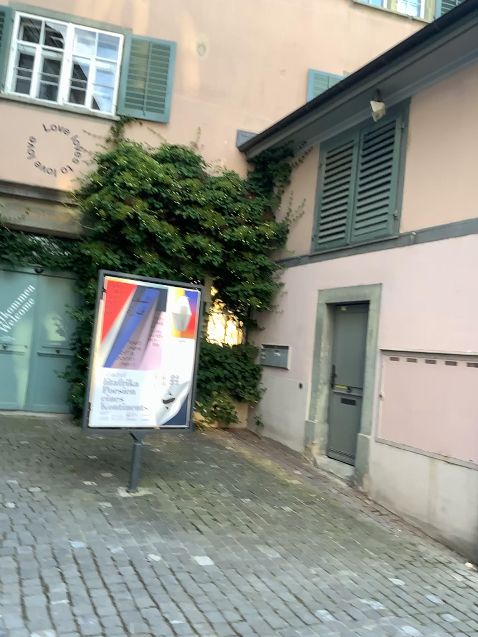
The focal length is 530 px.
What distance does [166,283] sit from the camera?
16.4ft

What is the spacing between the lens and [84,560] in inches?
127

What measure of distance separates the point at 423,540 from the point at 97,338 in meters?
3.33

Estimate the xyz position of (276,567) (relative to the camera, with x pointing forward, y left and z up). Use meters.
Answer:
(3.59, -0.26, -1.73)

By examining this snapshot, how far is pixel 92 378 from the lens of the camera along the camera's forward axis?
4.59 m

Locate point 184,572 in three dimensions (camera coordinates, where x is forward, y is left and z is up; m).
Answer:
(3.27, 0.33, -1.61)

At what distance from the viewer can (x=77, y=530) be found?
143 inches

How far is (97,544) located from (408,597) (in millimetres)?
2075

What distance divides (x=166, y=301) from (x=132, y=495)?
1735mm

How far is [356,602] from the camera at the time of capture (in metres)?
3.31

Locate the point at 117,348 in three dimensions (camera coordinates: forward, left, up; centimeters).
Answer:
(470, 107, -33)

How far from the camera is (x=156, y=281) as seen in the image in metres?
4.98

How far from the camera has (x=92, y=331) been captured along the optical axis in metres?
4.62

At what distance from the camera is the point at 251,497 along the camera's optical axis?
4906 millimetres

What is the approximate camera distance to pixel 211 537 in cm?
387
